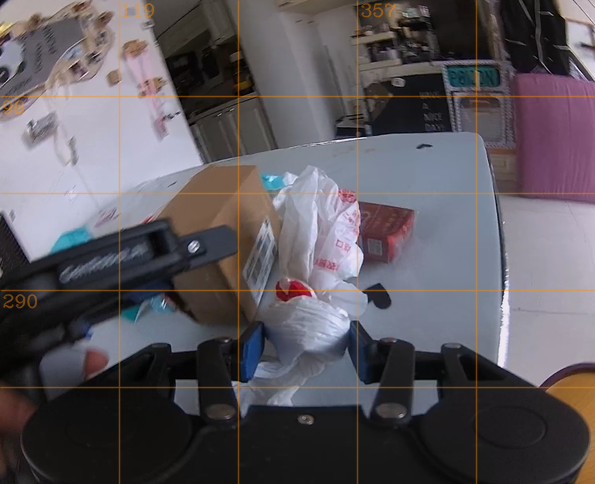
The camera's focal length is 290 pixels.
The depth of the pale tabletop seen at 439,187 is 300 millimeters.
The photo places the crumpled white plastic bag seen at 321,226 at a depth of 152 millimeters.
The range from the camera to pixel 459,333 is 148 millimeters.
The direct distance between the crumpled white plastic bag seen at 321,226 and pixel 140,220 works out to 576 millimeters.
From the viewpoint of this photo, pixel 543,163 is 1188 millimeters away.
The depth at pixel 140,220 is 593 millimeters.
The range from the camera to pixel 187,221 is 181 millimeters.
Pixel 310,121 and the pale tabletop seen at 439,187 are 2000 millimeters apart.
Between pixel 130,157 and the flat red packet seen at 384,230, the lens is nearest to the flat red packet seen at 384,230.
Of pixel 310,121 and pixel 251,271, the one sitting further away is pixel 310,121.
